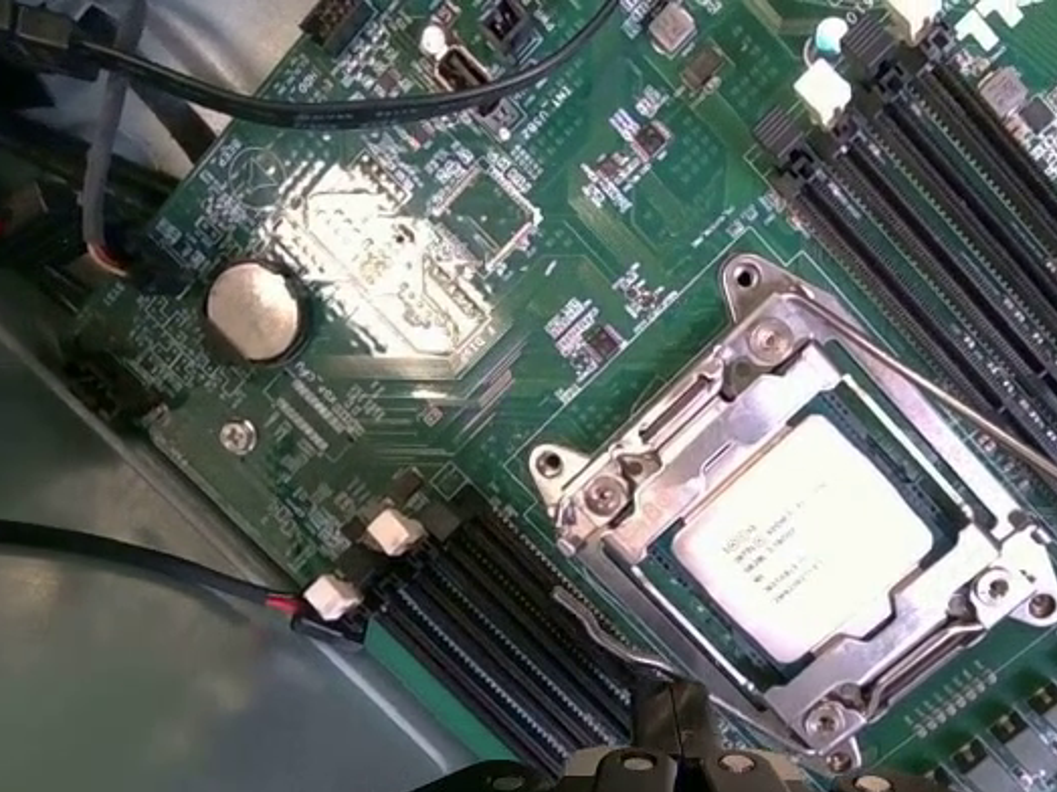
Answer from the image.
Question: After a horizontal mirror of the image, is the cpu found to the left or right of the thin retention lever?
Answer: right

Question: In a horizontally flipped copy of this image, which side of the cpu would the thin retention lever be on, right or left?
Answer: left

